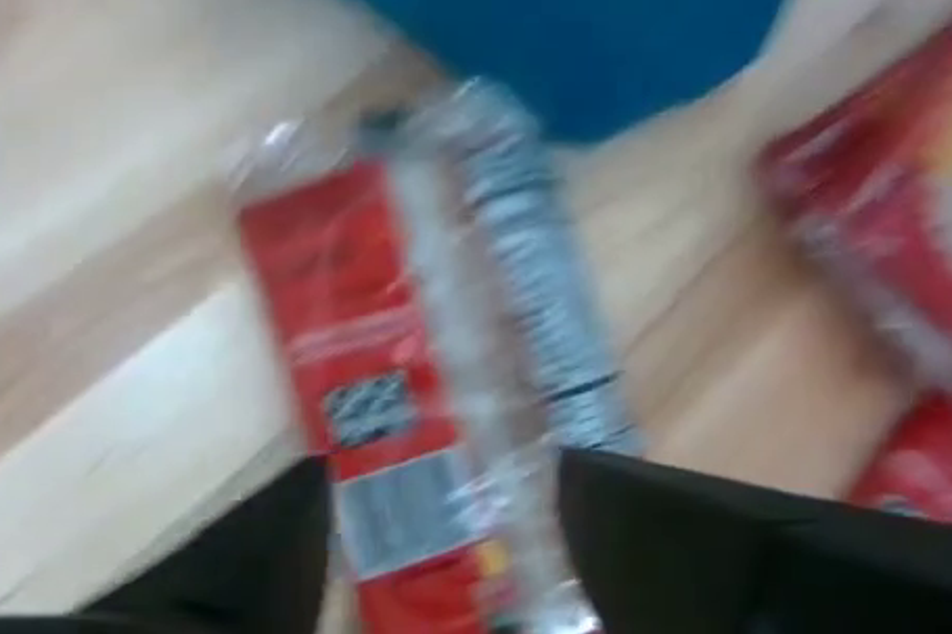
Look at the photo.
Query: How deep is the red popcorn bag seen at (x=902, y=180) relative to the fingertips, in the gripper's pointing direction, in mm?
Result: 152
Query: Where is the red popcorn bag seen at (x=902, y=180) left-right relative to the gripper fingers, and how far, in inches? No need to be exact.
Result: 7 right
